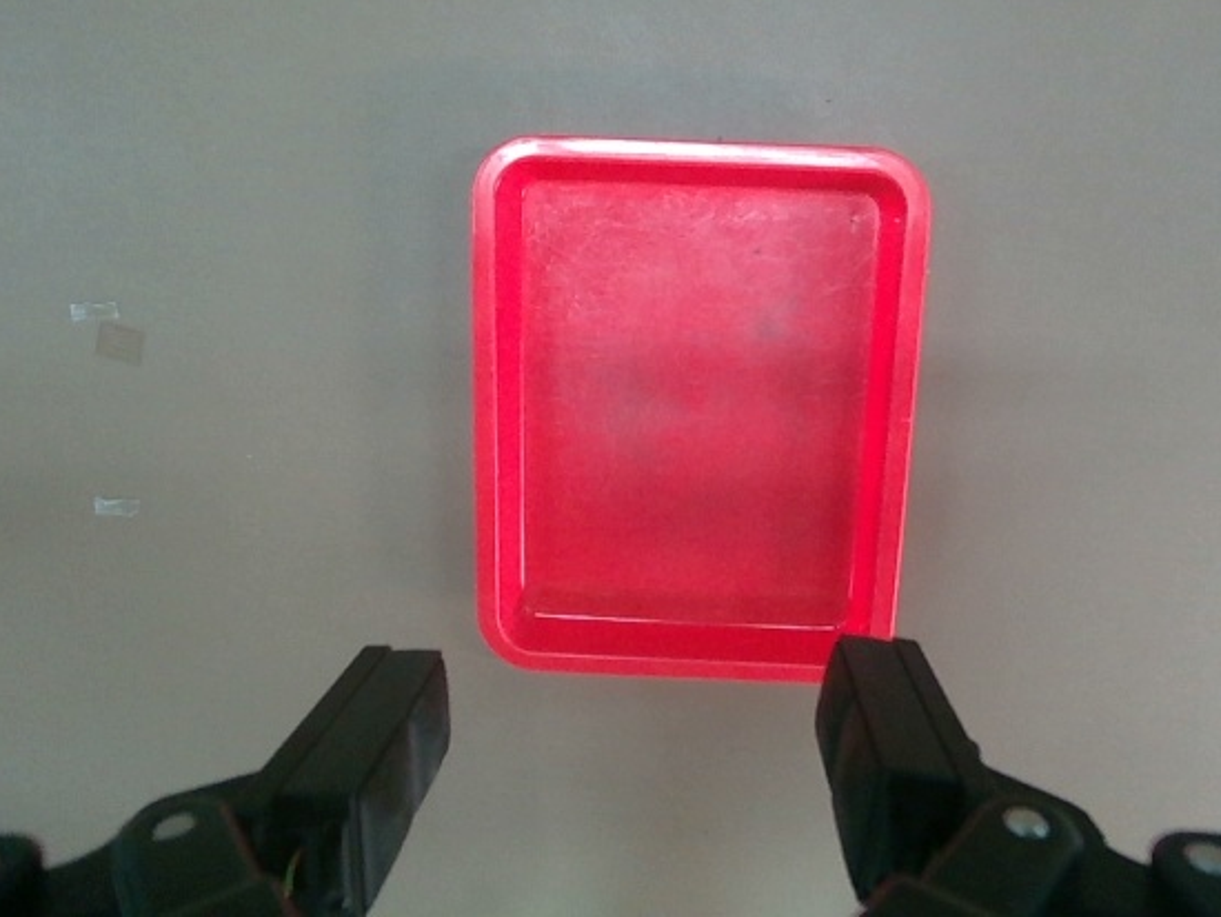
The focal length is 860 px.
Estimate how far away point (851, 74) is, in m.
0.507
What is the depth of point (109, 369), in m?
0.555
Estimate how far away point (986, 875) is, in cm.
10.9
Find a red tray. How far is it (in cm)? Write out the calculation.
Location: (698, 311)
Endpoints: (685, 676), (703, 146)
Apparent size = √((703 - 685)² + (676 - 146)²) = 530 px
Actual size ≈ 33.2 cm
Distance from the camera = focal length · actual size / apparent size = 860 · 33.2 / 530 = 53.9 cm
